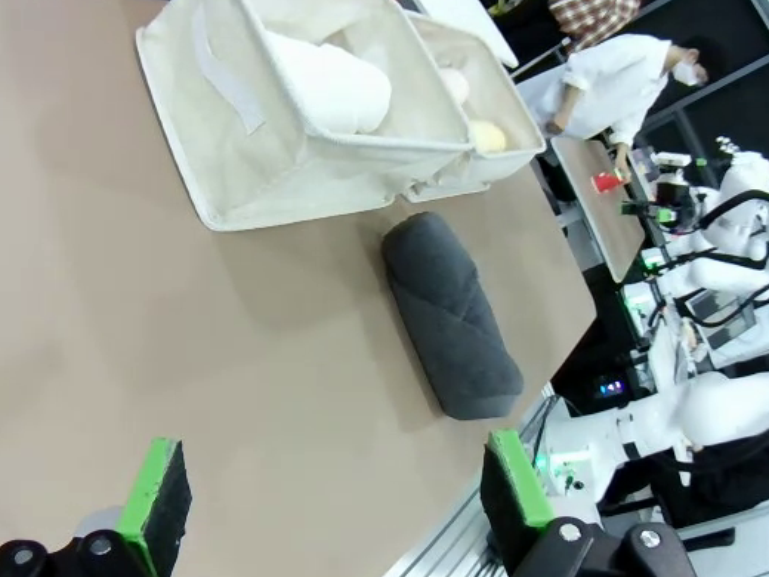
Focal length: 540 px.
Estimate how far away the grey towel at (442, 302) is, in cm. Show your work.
Real span: about 21.5 cm
Edges: (407, 219), (491, 418)
Span in the image = sqrt((491 - 407)^2 + (418 - 219)^2) = 216 px
Distance = focal length * real span / span in the image = 540 * 21.5 / 216 = 53.8 cm
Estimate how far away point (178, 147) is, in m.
0.424
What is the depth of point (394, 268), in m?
0.549
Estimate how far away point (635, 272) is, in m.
2.089
